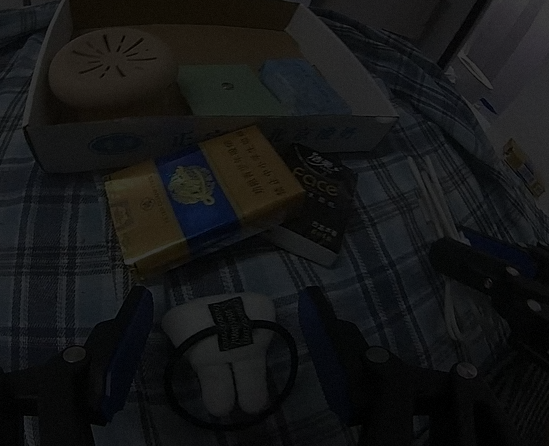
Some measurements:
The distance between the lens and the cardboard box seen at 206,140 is 0.165 metres.
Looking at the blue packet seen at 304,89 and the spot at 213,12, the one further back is the spot at 213,12.
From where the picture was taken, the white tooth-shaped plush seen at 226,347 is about 0.114 metres away.
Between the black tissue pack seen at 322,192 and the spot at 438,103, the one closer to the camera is the black tissue pack seen at 322,192.
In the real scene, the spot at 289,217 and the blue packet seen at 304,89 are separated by 0.109 metres, point to point.
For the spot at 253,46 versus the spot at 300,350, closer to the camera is the spot at 300,350.
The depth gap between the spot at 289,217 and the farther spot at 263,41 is 0.125 metres.
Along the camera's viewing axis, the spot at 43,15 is 0.189 metres out.
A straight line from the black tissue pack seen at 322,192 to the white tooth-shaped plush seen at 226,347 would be 0.098 metres long.
